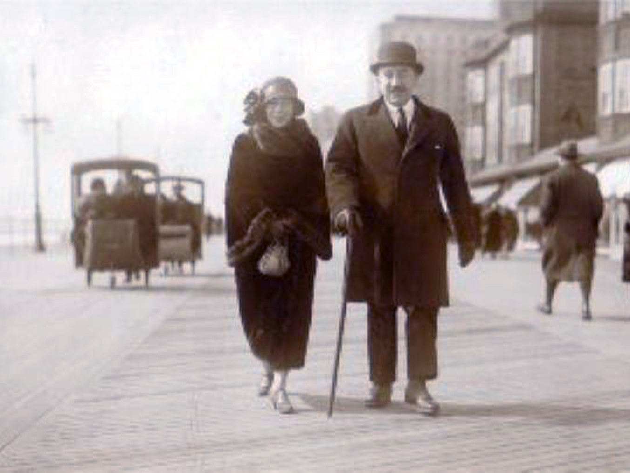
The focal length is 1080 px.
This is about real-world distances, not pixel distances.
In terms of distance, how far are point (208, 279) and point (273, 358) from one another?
481 inches

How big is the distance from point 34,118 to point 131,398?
91.2 feet

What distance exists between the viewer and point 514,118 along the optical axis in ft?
167

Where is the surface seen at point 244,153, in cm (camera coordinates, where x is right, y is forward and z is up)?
(-39, 603, 46)

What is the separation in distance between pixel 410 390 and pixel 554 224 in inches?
227

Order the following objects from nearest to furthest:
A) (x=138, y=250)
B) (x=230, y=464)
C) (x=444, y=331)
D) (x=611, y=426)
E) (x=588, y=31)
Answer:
1. (x=230, y=464)
2. (x=611, y=426)
3. (x=444, y=331)
4. (x=138, y=250)
5. (x=588, y=31)

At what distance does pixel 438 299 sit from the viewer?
19.8ft

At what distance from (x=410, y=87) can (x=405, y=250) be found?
0.90 m

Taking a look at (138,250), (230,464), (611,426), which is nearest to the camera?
(230,464)

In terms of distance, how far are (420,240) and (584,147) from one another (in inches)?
1442

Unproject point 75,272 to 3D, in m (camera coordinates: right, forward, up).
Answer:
(-4.53, 20.53, -0.69)

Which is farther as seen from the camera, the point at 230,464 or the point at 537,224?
the point at 537,224

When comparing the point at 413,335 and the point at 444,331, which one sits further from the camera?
the point at 444,331

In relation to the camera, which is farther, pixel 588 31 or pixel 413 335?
pixel 588 31

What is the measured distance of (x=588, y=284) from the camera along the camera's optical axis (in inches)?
448

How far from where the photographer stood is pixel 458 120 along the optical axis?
78879 mm

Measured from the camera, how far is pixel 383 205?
19.8 ft

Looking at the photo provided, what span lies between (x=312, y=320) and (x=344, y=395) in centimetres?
476

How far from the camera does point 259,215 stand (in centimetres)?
603

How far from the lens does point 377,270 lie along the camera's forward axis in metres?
6.06

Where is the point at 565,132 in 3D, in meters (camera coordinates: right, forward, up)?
(11.44, 49.14, 4.75)

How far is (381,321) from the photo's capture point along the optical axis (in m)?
6.14

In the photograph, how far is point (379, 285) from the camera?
6.06 meters
